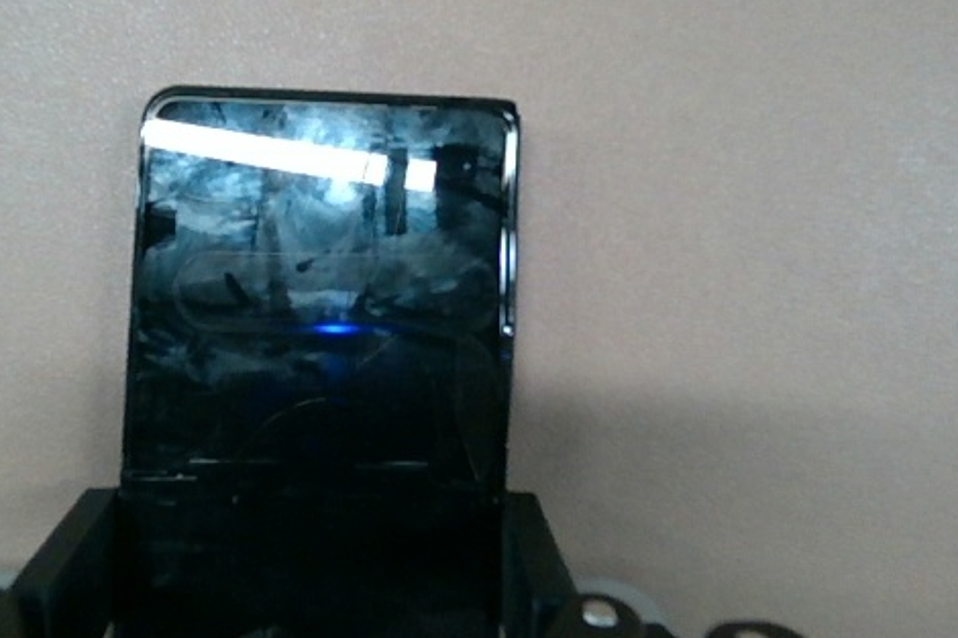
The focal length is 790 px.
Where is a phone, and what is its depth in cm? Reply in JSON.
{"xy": [325, 266], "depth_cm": 14.9}
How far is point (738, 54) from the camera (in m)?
0.163
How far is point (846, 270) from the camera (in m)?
0.161
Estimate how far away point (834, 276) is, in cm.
16.1
